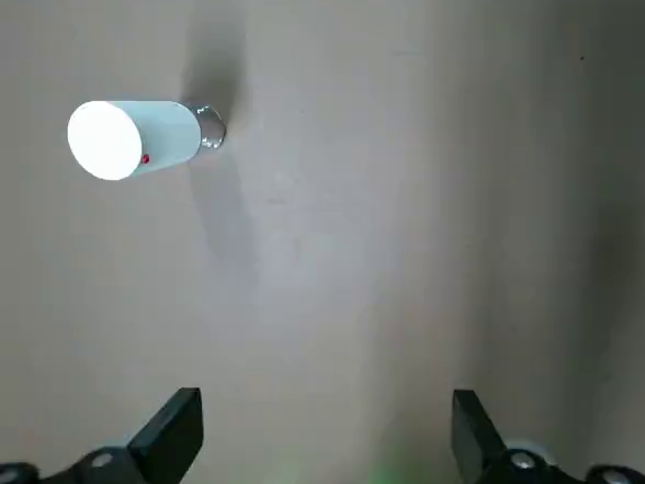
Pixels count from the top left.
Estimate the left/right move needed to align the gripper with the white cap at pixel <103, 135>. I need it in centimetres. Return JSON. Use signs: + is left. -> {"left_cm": 18.6}
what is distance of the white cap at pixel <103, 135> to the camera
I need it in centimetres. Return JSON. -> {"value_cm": 32.4}
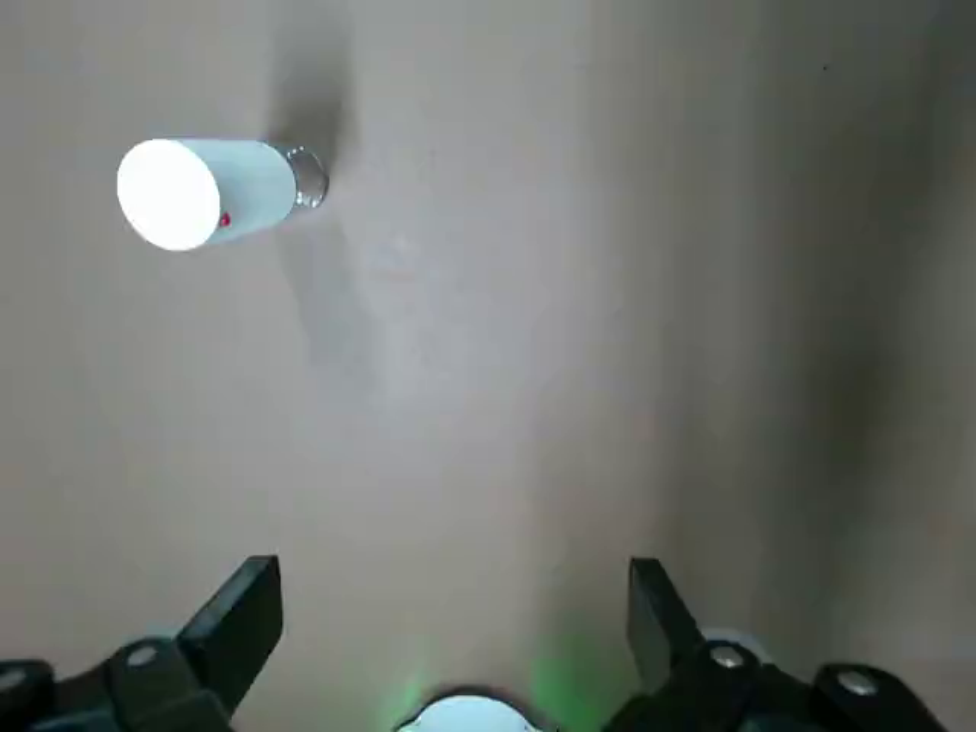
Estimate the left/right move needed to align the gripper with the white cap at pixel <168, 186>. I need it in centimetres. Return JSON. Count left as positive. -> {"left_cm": 17.3}
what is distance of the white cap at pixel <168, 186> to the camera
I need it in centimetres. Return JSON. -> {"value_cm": 32.4}
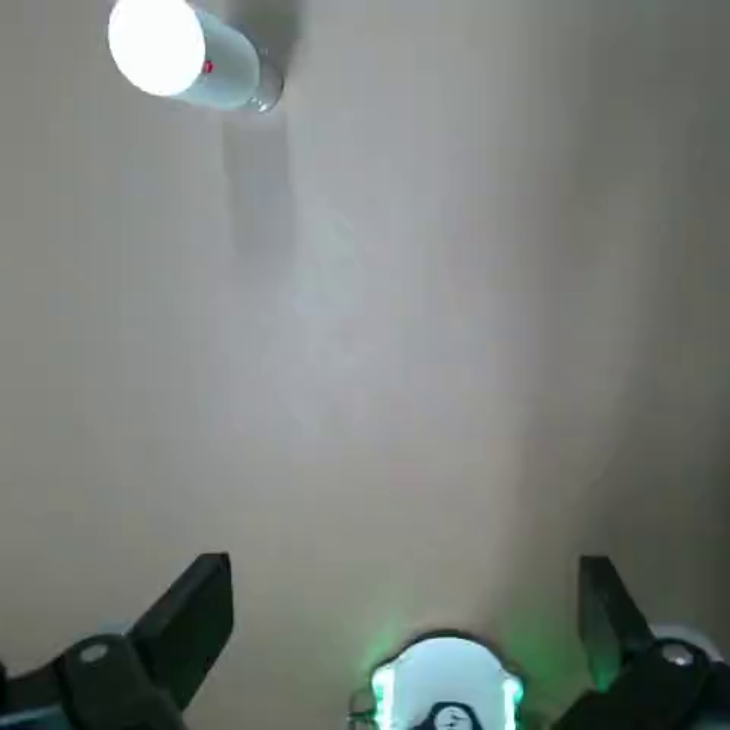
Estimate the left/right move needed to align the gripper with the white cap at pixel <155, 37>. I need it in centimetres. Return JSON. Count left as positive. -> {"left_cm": 17.0}
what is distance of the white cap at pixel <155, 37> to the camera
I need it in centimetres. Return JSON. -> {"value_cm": 35.8}
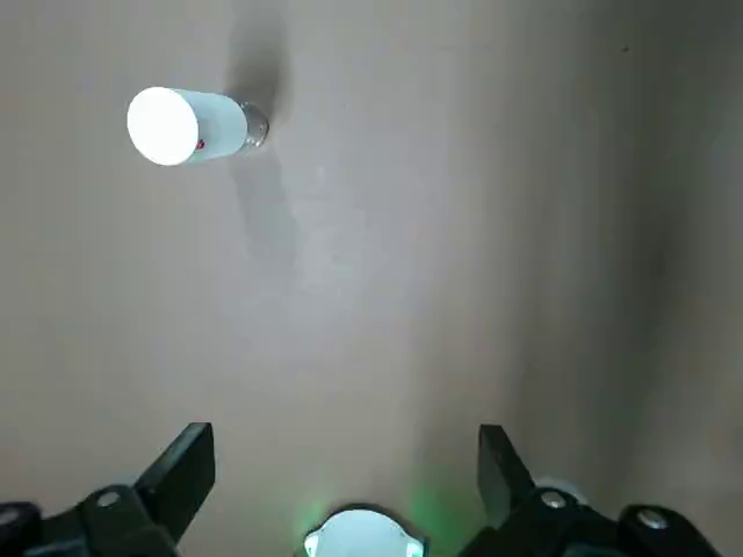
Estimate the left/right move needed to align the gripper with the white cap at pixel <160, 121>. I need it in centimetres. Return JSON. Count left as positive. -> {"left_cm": 16.5}
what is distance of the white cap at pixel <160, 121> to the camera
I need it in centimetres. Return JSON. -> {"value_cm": 35.5}
